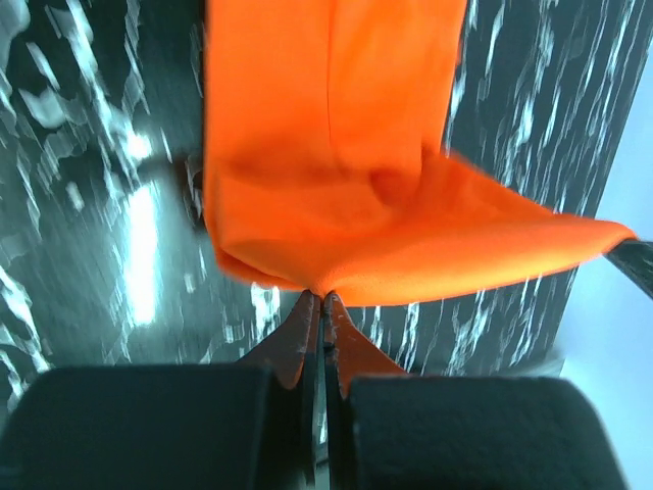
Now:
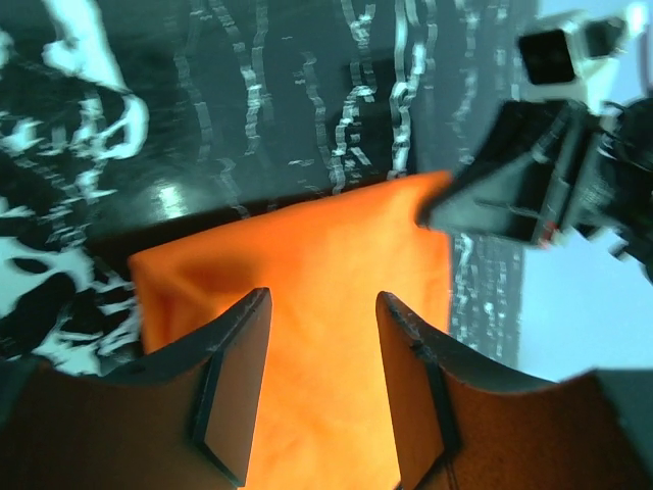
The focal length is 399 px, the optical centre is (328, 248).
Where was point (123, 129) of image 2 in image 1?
out of view
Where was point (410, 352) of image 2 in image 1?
on the gripper
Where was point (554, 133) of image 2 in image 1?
out of view
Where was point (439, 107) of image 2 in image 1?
out of view
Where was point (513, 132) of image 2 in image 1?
out of view
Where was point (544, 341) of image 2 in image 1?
[593, 326]
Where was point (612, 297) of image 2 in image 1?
out of view
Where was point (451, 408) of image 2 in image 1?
on the gripper
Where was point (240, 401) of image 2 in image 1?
on the gripper
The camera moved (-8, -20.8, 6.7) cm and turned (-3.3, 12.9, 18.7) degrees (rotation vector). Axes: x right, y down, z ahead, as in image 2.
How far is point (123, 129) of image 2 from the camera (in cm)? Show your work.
In image 1: out of view, so can't triangulate
Depth by eye: about 12.7 cm
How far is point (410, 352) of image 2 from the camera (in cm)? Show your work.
In image 1: it moves with the camera, so can't triangulate
Depth by eye: about 9.3 cm
